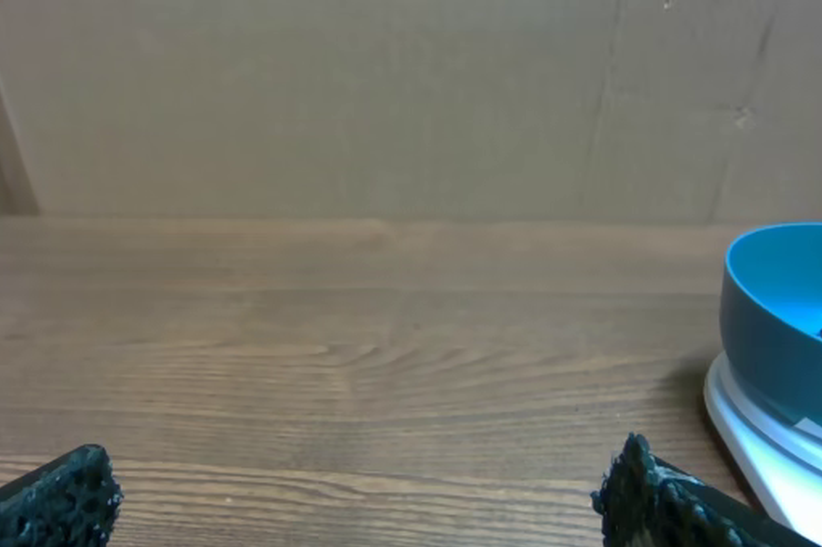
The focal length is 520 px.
The gripper is lined up with the white scale at (814, 477) once it moves 224 mm right and 126 mm down.
Centering the tool tip on the blue bowl at (805, 267) calls for a sideways translation of 279 mm right.
Projected onto the approach axis, the distance from the fingertips to the blue bowl at (805, 267) comes to 235 mm.
Depth-wise, along the approach, the white scale at (814, 477) lies in front of the fingers by 122 mm.
